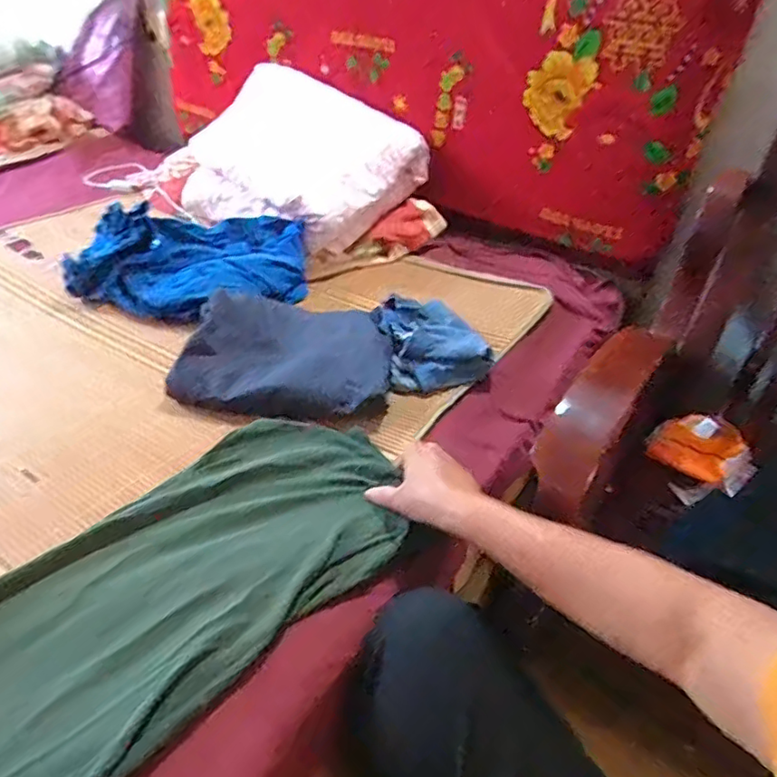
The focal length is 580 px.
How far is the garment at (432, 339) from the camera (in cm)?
90.6
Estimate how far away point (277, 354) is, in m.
0.818
